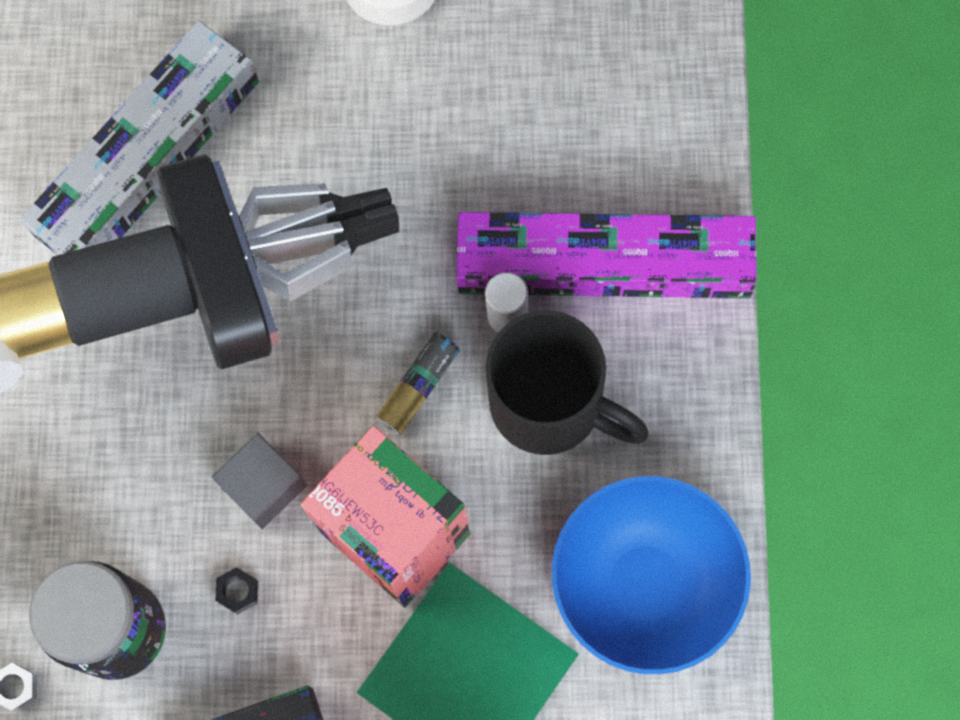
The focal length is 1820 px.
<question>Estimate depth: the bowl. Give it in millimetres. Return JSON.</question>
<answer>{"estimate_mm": 1182}</answer>
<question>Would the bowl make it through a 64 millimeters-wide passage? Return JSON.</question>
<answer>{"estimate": false}</answer>
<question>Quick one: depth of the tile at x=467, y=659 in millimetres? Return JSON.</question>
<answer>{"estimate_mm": 1173}</answer>
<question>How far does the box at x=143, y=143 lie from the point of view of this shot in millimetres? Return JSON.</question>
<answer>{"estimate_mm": 1228}</answer>
